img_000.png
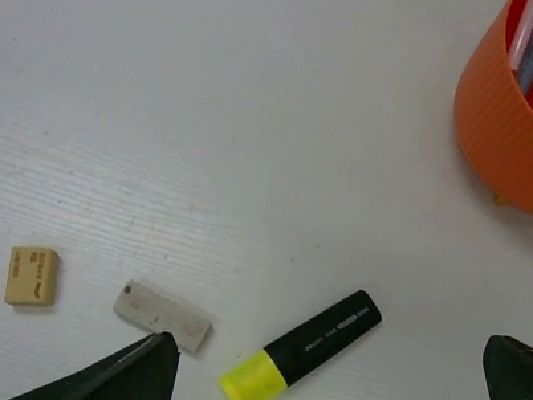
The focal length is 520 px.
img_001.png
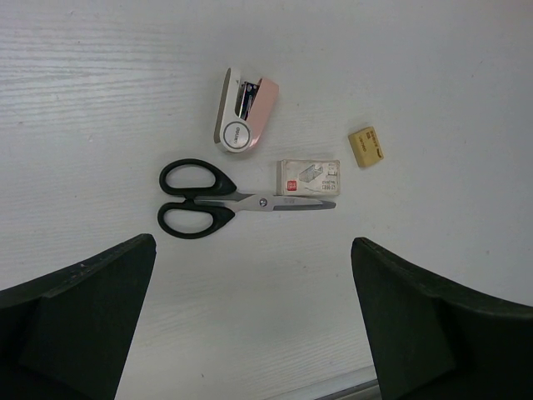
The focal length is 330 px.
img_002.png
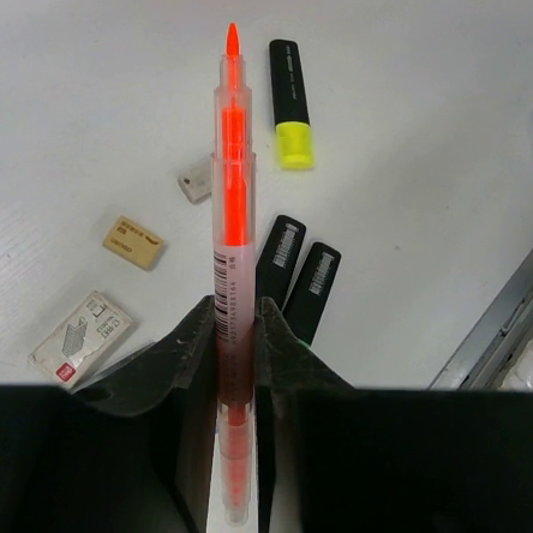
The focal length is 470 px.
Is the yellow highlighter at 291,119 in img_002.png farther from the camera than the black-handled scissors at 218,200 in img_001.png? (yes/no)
Yes
